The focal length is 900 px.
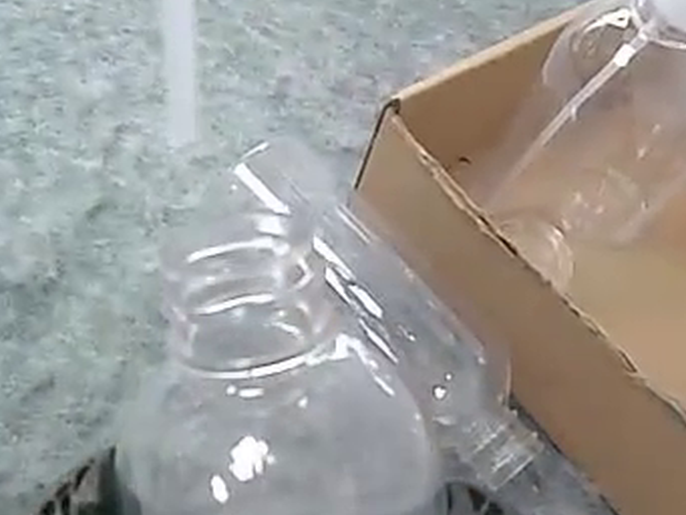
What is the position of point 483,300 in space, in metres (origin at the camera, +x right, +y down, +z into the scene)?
(0.042, 0.013, 0.272)

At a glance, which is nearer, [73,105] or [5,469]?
[5,469]

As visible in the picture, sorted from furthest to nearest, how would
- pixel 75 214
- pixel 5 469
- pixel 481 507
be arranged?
pixel 75 214 > pixel 5 469 > pixel 481 507

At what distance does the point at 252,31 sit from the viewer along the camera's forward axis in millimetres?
356

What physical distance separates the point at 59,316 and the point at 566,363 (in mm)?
143

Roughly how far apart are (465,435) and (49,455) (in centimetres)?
12.0

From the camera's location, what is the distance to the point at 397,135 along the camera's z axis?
0.27 meters

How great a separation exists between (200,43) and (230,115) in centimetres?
3.8

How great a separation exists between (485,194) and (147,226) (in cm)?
11.8

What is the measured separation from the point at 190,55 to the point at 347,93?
2.40 inches

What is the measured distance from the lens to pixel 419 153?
269mm

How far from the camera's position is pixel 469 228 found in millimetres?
264

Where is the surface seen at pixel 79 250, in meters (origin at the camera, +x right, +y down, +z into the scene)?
(-0.079, -0.002, 0.268)

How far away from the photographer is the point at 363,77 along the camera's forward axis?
359 mm

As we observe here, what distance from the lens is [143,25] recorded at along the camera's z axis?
340mm

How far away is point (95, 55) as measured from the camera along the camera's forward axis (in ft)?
1.07

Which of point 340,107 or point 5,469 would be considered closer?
point 5,469

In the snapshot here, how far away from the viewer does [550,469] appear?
0.27m

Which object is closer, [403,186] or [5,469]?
[5,469]

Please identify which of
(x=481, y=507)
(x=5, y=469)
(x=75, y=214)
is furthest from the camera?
(x=75, y=214)

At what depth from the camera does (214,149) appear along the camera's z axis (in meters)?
0.31

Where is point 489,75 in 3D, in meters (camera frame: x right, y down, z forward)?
(0.048, -0.060, 0.305)

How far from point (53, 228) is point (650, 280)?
20.8cm
